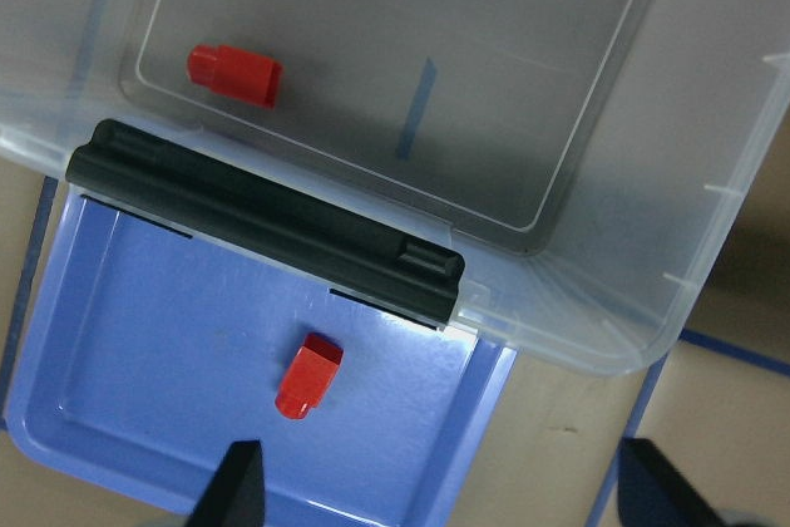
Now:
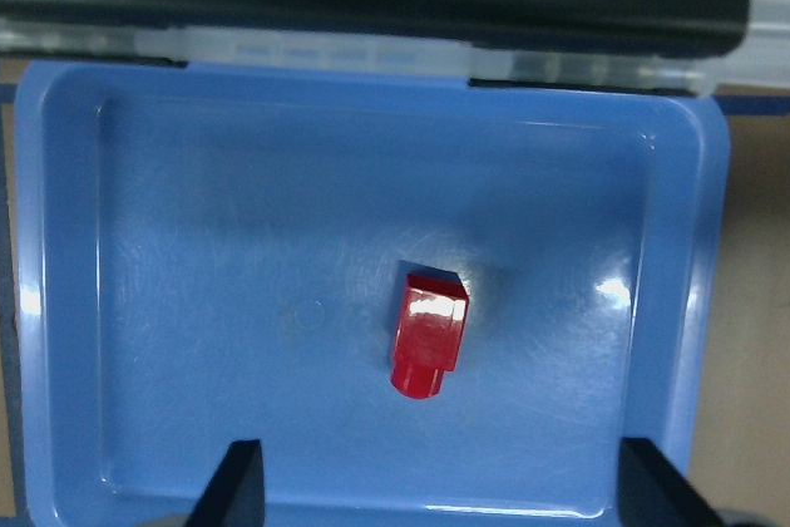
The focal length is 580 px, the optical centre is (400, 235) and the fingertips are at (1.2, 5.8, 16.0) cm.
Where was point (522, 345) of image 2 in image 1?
[371, 402]
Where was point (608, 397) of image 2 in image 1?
[418, 452]
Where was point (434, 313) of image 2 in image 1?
[313, 367]
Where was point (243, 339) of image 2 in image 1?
[185, 343]
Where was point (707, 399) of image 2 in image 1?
[482, 474]
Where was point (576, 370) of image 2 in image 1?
[401, 429]
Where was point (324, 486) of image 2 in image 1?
[210, 455]
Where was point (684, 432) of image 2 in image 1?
[453, 491]
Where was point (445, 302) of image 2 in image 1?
[323, 362]
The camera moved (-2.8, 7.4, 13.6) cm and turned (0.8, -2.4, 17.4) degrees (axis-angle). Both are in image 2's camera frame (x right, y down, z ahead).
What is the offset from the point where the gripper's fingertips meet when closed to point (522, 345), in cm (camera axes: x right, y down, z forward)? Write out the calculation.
In image 1: (371, 402)
Lens distortion: small
Without the rotation = (371, 402) rotated by (-0.8, 2.4, -17.4) degrees = (448, 408)
Shift in x = 448 - 522 = -74 px
Pixels from centre = 448 - 400 = 48 px
Depth = (focal length * move right - pixels from centre * move ahead) / shift = (580 * (-2.8) - 48 * 13.6) / (-74) = (-1624 - 652.8) / (-74) = -2276.8 / (-74) = 30.8 cm
Right of the camera = (x - centre x) * depth / focal length = (522 - 400) * 30.8 / 580 = 6.5 cm
Down from the camera = (y - centre y) * depth / focal length = (345 - 235) * 30.8 / 580 = 5.8 cm
From the fingertips = (right, down, depth) - fingertips = (6.5, 5.8, 30.8) - (1.2, 5.8, 16.0) = (5.3, 0.0, 14.8) cm
Is that point where the fingertips would close? no
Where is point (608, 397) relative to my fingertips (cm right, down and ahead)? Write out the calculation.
In image 1: (418, 452)
Lens distortion: small
Without the rotation = (418, 452) rotated by (-0.8, 2.4, -17.4) degrees = (508, 443)
Shift in x = 508 - 608 = -100 px
Pixels from centre = 508 - 400 = 108 px
Depth = (focal length * move right - pixels from centre * move ahead) / shift = (580 * (-2.8) - 108 * 13.6) / (-100) = (-1624 - 1468.8) / (-100) = -3092.8 / (-100) = 30.9 cm
Right of the camera = (x - centre x) * depth / focal length = (608 - 400) * 30.9 / 580 = 11.1 cm
Down from the camera = (y - centre y) * depth / focal length = (397 - 235) * 30.9 / 580 = 8.6 cm
From the fingertips = (right, down, depth) - fingertips = (11.1, 8.6, 30.9) - (1.2, 5.8, 16.0) = (9.9, 2.8, 14.9) cm
Is that point where the fingertips would close? no
